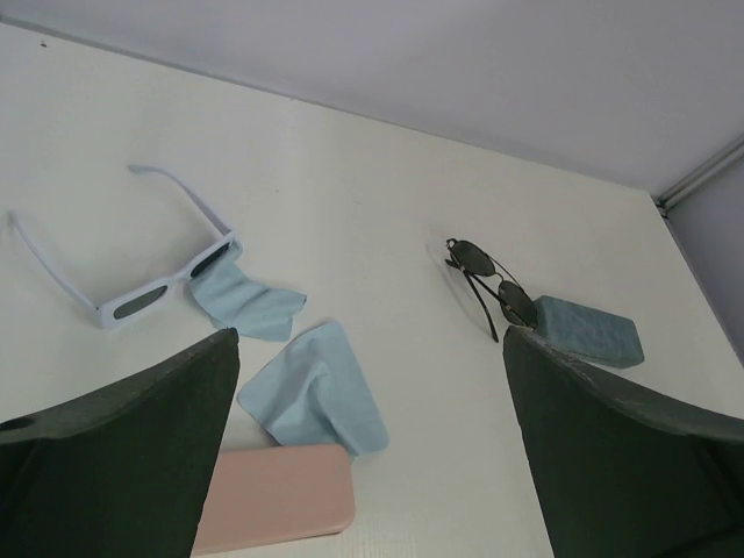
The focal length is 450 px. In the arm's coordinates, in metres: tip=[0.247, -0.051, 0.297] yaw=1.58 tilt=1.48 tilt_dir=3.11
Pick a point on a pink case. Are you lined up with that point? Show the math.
Pink case: pixel (274, 494)
Where the gripper would land if it went straight down: (252, 476)
Error right in the image: about 0.019 m
Error up in the image: about -0.012 m
Image right, in the arm's axes = (cos(yaw), sin(yaw)) = (cos(1.58), sin(1.58)) = (-0.009, 1.000)
Image up, in the arm's axes = (-sin(yaw), cos(yaw)) = (-1.000, -0.009)
Move = error right * image right + error up * image up = 0.019 * (-0.009, 1.000) + (-0.012) * (-1.000, -0.009) = (0.012, 0.019) m
New position = tip + move = (0.247, -0.051) + (0.012, 0.019) = (0.259, -0.032) m
Length of the move = sqrt(0.012^2 + 0.019^2) = 0.022 m
Lined up (within 0.02 m)? 0.022 >= 0.02, so no
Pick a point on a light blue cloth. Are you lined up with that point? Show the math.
Light blue cloth: pixel (310, 395)
Where the gripper would land if it went straight down: (252, 476)
Error right in the image: about 0.046 m
Error up in the image: about 0.077 m
Image right, in the arm's axes = (cos(yaw), sin(yaw)) = (cos(1.58), sin(1.58)) = (-0.009, 1.000)
Image up, in the arm's axes = (-sin(yaw), cos(yaw)) = (-1.000, -0.009)
Move = error right * image right + error up * image up = 0.046 * (-0.009, 1.000) + 0.077 * (-1.000, -0.009) = (-0.077, 0.045) m
New position = tip + move = (0.247, -0.051) + (-0.077, 0.045) = (0.170, -0.006) m
Length of the move = sqrt((-0.077)^2 + 0.045^2) = 0.089 m
Lined up (within 0.02 m)? 0.089 >= 0.02, so no
